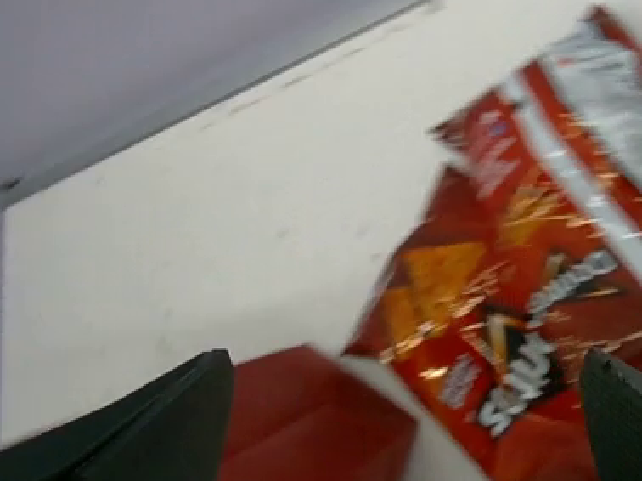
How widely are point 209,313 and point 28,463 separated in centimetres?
58.3

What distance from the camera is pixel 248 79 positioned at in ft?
2.28

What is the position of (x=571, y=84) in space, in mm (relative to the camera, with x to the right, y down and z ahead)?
(156, -98, 405)

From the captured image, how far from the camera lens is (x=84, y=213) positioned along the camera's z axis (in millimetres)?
825

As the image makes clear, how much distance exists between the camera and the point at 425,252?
475mm

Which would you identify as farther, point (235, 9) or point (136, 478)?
point (235, 9)

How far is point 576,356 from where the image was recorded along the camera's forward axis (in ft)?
1.28

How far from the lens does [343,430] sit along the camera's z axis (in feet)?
1.43

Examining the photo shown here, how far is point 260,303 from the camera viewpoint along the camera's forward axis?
0.62 meters

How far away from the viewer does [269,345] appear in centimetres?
60.8

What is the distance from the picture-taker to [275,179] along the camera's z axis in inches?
25.33

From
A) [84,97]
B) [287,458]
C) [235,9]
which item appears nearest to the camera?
[287,458]

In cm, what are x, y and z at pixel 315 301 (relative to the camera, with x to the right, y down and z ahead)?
(-0.4, 5.3, 58.6)

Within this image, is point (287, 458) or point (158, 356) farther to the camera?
point (158, 356)

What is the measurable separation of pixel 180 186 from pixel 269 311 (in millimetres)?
190

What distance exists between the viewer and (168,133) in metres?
0.76

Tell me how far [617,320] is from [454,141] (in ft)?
0.59

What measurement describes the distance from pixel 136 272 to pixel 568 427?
0.50 m

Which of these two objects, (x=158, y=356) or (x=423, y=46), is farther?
(x=158, y=356)

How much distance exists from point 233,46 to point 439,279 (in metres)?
0.35

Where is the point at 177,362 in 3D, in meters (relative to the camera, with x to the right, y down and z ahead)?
(-0.140, 0.122, 0.679)

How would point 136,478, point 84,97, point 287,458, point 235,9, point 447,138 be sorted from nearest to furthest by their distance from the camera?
point 136,478 < point 287,458 < point 447,138 < point 235,9 < point 84,97

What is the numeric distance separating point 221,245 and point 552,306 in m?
0.36
